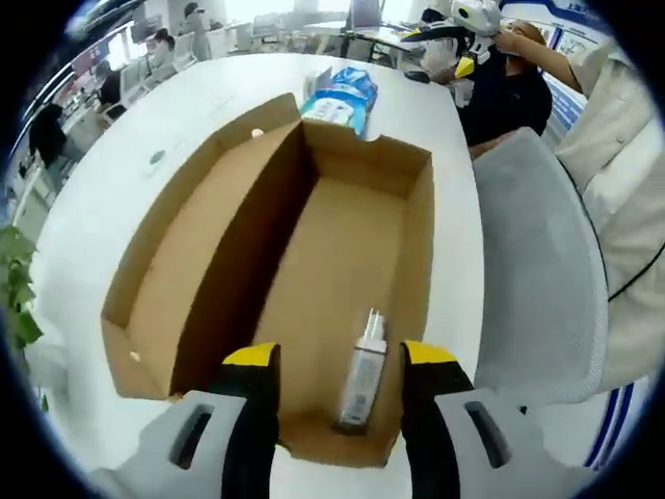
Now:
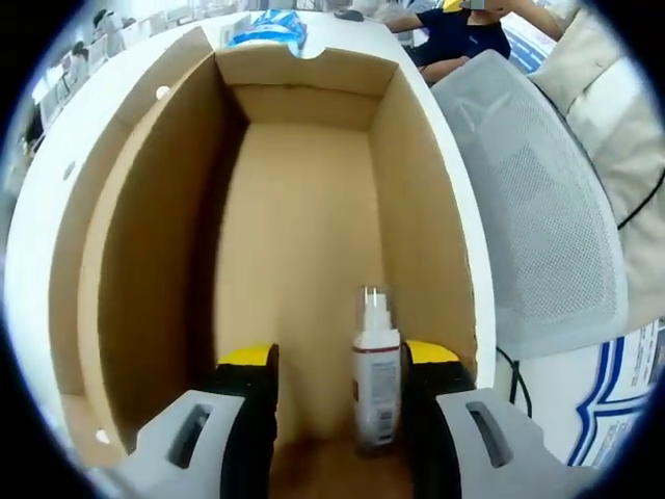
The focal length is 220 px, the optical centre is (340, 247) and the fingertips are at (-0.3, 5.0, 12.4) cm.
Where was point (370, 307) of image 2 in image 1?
[371, 322]
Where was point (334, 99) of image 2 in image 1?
[383, 171]
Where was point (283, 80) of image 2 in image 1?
[347, 151]
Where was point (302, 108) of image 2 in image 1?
[359, 174]
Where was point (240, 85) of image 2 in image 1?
[316, 147]
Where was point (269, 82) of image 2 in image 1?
[337, 150]
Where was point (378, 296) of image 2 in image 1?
[379, 317]
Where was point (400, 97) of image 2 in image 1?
[426, 181]
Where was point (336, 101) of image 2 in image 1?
[384, 173]
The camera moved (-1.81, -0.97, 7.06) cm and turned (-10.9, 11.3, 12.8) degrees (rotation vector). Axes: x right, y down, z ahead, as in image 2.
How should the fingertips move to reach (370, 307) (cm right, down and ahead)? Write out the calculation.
Same point in image 1: (371, 322)
Lens distortion: too large to triangulate
Depth by eye ≈ 13.2 cm
Right of the camera = (x - centre x) * depth / focal length = (370 - 340) * 13.2 / 220 = 1.8 cm
Down from the camera = (y - centre y) * depth / focal length = (307 - 247) * 13.2 / 220 = 3.6 cm
From the fingertips = (right, down, depth) - fingertips = (1.8, 3.6, 13.2) - (-0.3, 5.0, 12.4) = (2.1, -1.4, 0.8) cm
Is that point where the fingertips would close? maybe
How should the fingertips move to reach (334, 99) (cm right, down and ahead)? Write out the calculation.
Same point in image 1: (383, 171)
Lens distortion: too large to triangulate
Depth by eye ≈ 16.6 cm
Right of the camera ≈ -0.6 cm
Down from the camera ≈ -13.4 cm
From the fingertips = (right, down, depth) - fingertips = (-0.6, -13.4, 16.6) - (-0.3, 5.0, 12.4) = (-0.3, -18.4, 4.2) cm
Is that point where the fingertips would close? no
